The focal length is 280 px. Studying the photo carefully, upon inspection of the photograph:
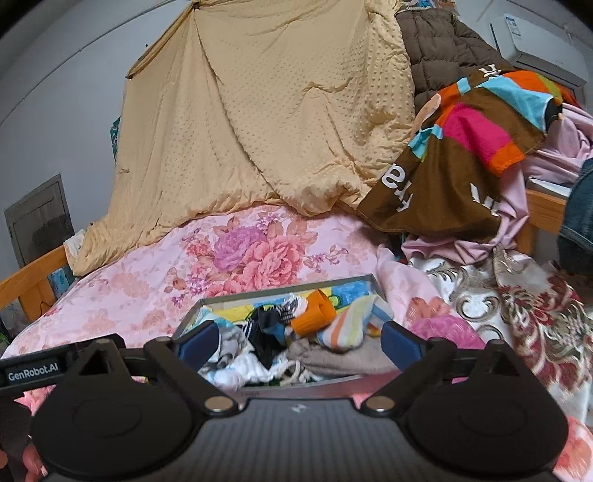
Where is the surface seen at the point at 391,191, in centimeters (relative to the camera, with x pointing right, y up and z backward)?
(19.8, 14.1, -56.1)

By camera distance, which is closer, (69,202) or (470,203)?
(470,203)

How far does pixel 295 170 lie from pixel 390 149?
0.265 m

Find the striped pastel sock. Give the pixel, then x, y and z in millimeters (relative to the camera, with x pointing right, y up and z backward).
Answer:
[345, 326], at (53, -82, -313)

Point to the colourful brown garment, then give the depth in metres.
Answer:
(463, 156), 0.396 metres

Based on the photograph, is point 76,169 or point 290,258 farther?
point 76,169

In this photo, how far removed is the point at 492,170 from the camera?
0.349 m

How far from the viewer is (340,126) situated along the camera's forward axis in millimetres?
808

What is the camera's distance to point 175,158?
803 mm

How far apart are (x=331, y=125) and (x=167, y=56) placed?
0.852 m

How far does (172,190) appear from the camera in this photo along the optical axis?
2.560 feet

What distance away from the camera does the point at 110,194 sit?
116.1 cm

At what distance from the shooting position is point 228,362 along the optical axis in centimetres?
32.5

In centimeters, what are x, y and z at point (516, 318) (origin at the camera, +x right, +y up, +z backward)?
(24.3, -6.9, -23.3)

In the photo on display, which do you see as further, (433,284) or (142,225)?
(142,225)

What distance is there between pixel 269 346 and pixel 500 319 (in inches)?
11.63

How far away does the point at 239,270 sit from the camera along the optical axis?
0.626 m

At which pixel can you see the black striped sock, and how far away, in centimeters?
(269, 326), 31.4 centimeters

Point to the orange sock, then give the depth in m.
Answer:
(315, 317), 0.329 m

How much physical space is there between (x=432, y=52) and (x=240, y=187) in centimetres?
66.1

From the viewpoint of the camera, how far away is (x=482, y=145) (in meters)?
0.360
